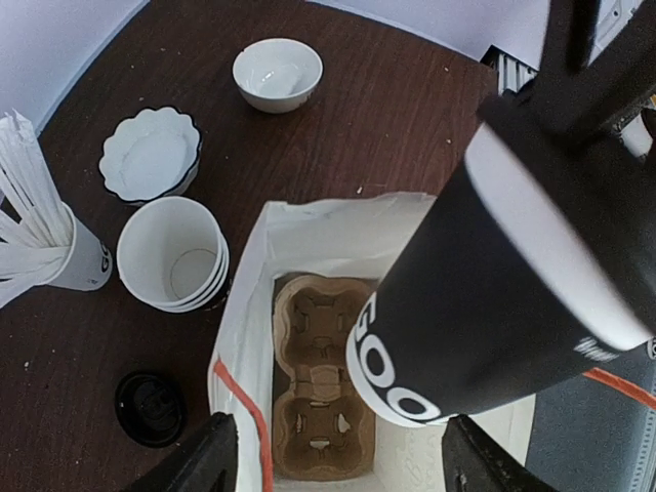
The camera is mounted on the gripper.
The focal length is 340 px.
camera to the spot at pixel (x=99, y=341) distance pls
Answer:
13.3 in
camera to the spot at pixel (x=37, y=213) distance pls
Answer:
9.6 in
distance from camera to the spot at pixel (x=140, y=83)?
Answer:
17.1 in
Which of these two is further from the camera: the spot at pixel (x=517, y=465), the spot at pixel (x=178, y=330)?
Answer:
the spot at pixel (x=178, y=330)
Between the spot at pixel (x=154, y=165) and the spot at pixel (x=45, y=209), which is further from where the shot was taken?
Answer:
the spot at pixel (x=154, y=165)
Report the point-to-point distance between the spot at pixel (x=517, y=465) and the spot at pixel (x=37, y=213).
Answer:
15.2 in
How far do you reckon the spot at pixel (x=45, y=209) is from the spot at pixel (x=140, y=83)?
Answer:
12.1 in
